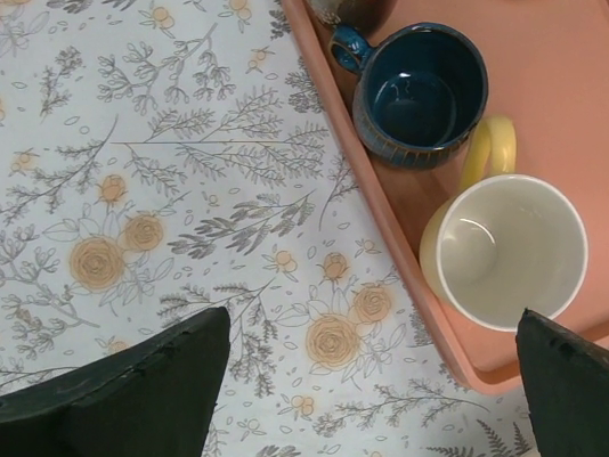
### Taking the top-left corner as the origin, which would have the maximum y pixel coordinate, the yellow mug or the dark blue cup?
The yellow mug.

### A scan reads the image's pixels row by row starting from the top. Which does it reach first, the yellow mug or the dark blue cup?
The dark blue cup.

